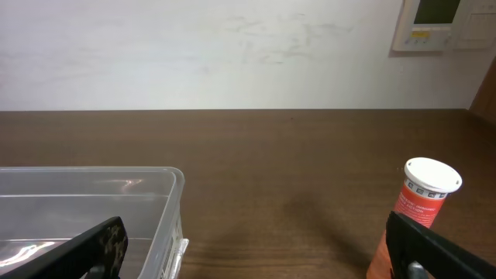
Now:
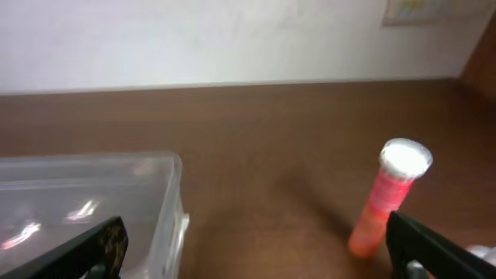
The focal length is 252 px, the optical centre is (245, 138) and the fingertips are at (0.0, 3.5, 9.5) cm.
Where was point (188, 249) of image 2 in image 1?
[186, 275]
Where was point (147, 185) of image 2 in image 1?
[146, 201]
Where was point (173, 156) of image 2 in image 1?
[175, 171]
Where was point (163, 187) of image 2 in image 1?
[163, 204]
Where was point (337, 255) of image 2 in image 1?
out of view
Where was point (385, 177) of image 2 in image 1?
[411, 191]
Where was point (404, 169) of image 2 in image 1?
[434, 184]
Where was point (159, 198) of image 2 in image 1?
[157, 215]
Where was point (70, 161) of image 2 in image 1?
[70, 170]
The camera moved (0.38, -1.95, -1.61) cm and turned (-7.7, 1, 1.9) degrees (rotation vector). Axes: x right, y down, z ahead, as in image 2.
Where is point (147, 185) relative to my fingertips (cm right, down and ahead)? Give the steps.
In image 1: (146, 201)
Lens distortion: small
Corrected for the turn = (146, 201) rotated by (7.7, -1, -1.9) degrees = (145, 170)
Shift in y = 170 - 185 = -15 px
Pixels from centre = 170 - 138 = 32 px
Depth = (focal length · move down - pixels from centre · move ahead) / shift = (252 · (-1.95) - 32 · (-1.61)) / (-15) = (-491.4 - (-51.52)) / (-15) = -439.88 / (-15) = 29.3 cm
Right of the camera = (x - centre x) · depth / focal length = (147 - 245) · 29.3 / 252 = -11.4 cm
Down from the camera = (y - centre y) · depth / focal length = (185 - 138) · 29.3 / 252 = 5.5 cm
From the fingertips = (right, down, depth) - fingertips = (-11.4, 5.5, 29.3) - (0.0, 3.5, 9.5) = (-11.4, 2.0, 19.8) cm
Between the fingers? no
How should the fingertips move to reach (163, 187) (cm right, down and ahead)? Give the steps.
In image 1: (163, 204)
Lens distortion: small
Corrected for the turn = (163, 204) rotated by (7.7, -1, -1.9) degrees = (162, 172)
Shift in y = 172 - 187 = -15 px
Pixels from centre = 172 - 138 = 34 px
Depth = (focal length · move down - pixels from centre · move ahead) / shift = (252 · (-1.95) - 34 · (-1.61)) / (-15) = (-491.4 - (-54.74)) / (-15) = -436.66 / (-15) = 29.1 cm
Right of the camera = (x - centre x) · depth / focal length = (163 - 245) · 29.1 / 252 = -9.5 cm
Down from the camera = (y - centre y) · depth / focal length = (187 - 138) · 29.1 / 252 = 5.7 cm
From the fingertips = (right, down, depth) - fingertips = (-9.5, 5.7, 29.1) - (0.0, 3.5, 9.5) = (-9.5, 2.2, 19.6) cm
Between the fingers? no
